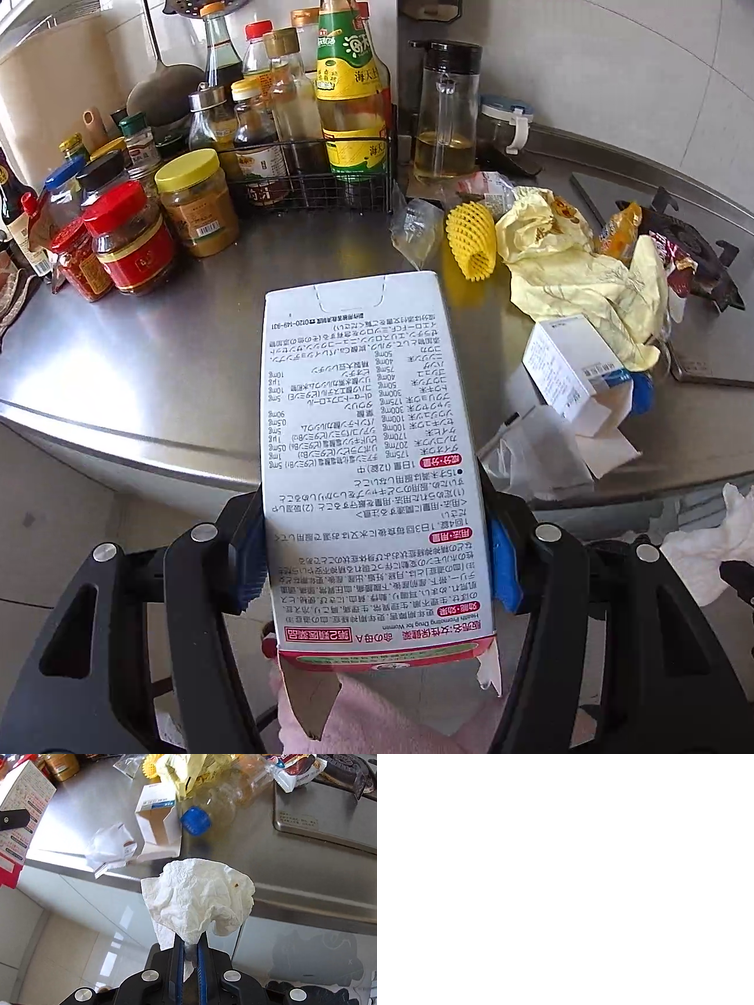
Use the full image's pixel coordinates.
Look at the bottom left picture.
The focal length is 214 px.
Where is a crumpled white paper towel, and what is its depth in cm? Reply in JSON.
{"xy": [199, 897], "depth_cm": 11.0}
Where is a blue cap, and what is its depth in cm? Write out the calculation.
Location: (196, 821)
Edges: (186, 811), (206, 832)
Apparent span = sqrt((206 - 186)^2 + (832 - 811)^2) = 29 px
Actual span: about 3.1 cm
Depth = focal length * actual span / apparent span = 214 * 3.1 / 29 = 22.9 cm
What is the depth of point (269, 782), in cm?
25.4
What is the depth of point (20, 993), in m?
0.920
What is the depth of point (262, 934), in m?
0.351
